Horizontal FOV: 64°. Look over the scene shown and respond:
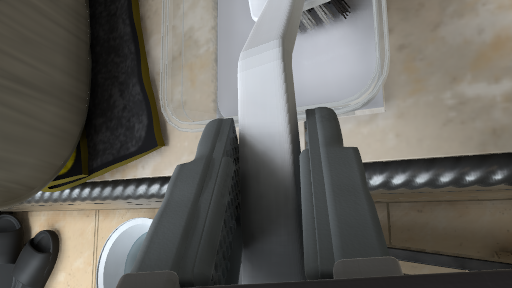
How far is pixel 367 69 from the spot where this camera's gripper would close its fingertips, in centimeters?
8.6

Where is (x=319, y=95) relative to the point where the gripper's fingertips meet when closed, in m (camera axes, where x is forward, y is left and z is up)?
(0.068, -0.027, 0.027)

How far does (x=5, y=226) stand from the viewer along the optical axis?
127.7 cm

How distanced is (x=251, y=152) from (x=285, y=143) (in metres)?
0.012

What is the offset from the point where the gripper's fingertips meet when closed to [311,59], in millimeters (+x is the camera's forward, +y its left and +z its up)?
(73, -24, 47)

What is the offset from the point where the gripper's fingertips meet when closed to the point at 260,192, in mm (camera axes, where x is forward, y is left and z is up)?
(-24, 5, -14)

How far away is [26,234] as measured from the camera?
130.5 cm

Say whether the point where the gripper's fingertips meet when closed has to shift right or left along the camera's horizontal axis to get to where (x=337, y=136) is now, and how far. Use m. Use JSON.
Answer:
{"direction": "right", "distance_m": 0.018}

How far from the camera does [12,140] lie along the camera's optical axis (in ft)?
0.903

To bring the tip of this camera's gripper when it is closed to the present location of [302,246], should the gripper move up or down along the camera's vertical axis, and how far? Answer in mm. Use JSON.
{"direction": "down", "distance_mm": 29}

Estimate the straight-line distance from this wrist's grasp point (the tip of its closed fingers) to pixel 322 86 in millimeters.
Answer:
80

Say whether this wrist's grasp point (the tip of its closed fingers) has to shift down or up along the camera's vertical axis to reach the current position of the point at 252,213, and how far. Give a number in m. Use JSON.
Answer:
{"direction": "down", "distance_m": 0.021}

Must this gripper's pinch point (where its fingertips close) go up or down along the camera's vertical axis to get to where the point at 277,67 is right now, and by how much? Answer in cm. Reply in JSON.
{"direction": "up", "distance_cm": 2.7}

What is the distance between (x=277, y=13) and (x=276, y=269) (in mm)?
102

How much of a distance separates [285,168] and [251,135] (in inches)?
0.71

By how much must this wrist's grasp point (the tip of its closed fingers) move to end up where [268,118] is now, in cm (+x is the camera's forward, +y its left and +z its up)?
(-1.7, 0.3, 0.9)

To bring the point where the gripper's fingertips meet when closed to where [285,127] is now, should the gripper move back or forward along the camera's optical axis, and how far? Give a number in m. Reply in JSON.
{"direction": "back", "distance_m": 0.021}

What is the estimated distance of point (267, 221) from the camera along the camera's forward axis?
12.5 cm

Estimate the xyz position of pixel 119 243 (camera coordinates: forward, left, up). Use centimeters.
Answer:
(100.8, 33.4, -24.4)

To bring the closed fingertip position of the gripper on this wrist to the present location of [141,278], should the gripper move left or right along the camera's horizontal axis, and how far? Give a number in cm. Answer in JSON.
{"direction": "left", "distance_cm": 3.0}
